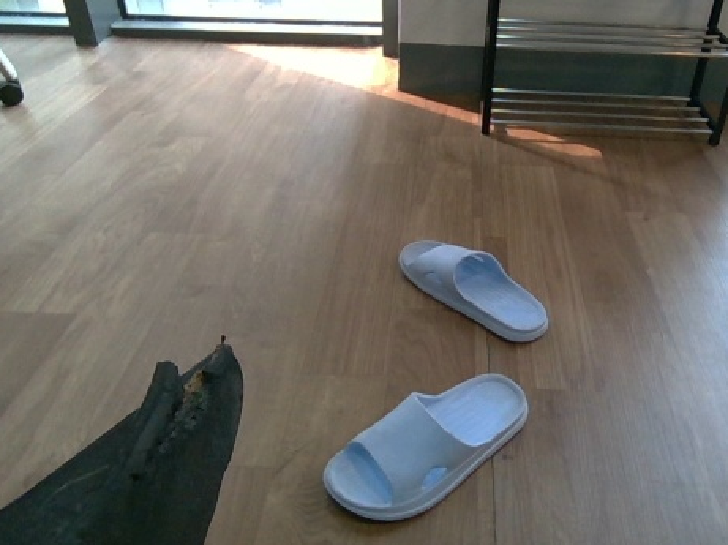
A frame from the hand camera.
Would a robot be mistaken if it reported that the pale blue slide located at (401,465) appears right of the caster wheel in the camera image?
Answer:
No.
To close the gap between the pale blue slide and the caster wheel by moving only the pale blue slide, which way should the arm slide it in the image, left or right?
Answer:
Left.
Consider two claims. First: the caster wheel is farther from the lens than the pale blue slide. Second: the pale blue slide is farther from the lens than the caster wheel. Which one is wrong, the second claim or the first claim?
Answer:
The second claim.
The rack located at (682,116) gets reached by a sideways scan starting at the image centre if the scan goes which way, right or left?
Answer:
Right.
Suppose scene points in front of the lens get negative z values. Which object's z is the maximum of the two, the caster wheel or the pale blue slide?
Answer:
The pale blue slide.
